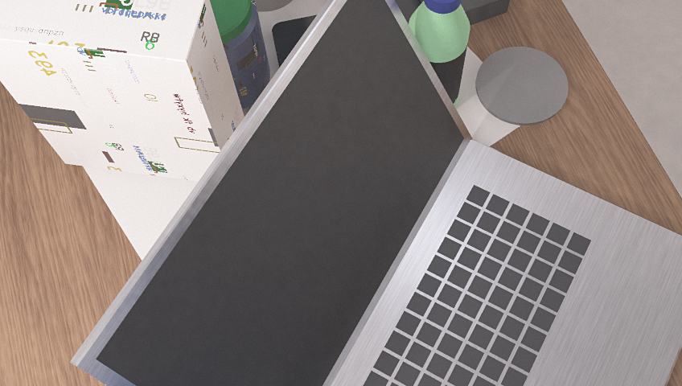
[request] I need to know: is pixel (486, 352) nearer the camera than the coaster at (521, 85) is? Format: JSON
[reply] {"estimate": true}
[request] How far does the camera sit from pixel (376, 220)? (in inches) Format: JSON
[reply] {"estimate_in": 24.7}
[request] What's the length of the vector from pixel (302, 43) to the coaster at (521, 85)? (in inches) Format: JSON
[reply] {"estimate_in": 11.3}
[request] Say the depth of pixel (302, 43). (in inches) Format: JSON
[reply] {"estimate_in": 21.2}
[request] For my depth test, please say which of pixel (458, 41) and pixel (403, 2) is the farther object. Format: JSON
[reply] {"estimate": "pixel (403, 2)"}
